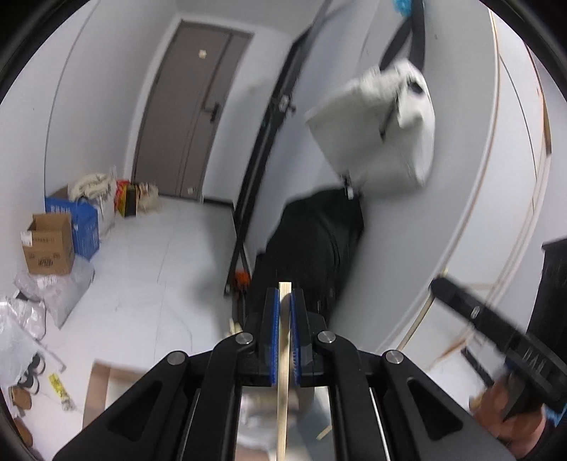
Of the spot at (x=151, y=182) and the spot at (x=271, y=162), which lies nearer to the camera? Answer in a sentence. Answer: Between the spot at (x=271, y=162) and the spot at (x=151, y=182), the nearer to the camera turns out to be the spot at (x=271, y=162).
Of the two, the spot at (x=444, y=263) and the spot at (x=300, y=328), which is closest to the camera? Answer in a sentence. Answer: Of the spot at (x=444, y=263) and the spot at (x=300, y=328), the lower depth value goes to the spot at (x=300, y=328).
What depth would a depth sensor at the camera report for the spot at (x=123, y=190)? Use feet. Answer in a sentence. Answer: The distance from the camera to the spot at (x=123, y=190) is 4.5 ft.
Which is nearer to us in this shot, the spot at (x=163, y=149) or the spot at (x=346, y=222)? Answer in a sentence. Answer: The nearer to the camera, of the spot at (x=163, y=149) and the spot at (x=346, y=222), is the spot at (x=346, y=222).
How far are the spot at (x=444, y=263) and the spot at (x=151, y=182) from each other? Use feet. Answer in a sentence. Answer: The distance from the spot at (x=444, y=263) to the spot at (x=151, y=182) is 8.4 ft.
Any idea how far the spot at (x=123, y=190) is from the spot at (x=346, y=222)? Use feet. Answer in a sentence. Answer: From the spot at (x=123, y=190) to the spot at (x=346, y=222) it is 5.6 ft.
